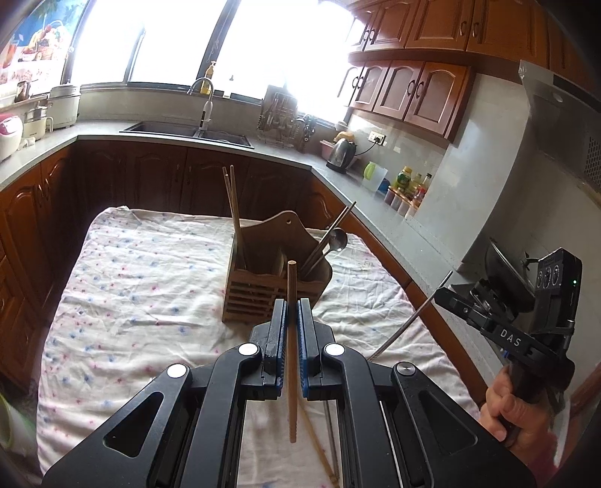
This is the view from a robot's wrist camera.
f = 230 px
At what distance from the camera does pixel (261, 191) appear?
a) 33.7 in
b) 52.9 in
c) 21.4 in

b) 52.9 in

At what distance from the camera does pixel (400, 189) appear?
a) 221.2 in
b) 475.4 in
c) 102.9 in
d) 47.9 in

d) 47.9 in

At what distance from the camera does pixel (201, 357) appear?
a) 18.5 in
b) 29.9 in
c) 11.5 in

c) 11.5 in

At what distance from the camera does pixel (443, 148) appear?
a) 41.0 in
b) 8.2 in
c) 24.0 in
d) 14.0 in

a) 41.0 in

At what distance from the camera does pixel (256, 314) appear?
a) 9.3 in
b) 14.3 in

b) 14.3 in

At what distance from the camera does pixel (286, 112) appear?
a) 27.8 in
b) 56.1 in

b) 56.1 in

